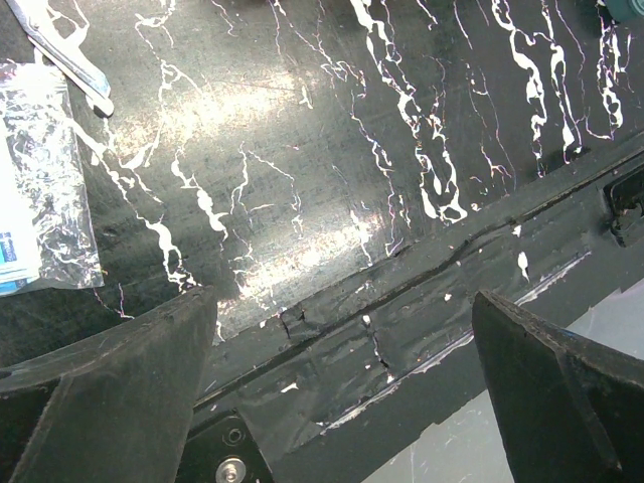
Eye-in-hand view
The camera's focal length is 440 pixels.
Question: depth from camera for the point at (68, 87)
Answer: 0.258 m

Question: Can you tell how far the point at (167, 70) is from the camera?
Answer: 0.276 m

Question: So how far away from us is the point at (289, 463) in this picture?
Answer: 0.315 m

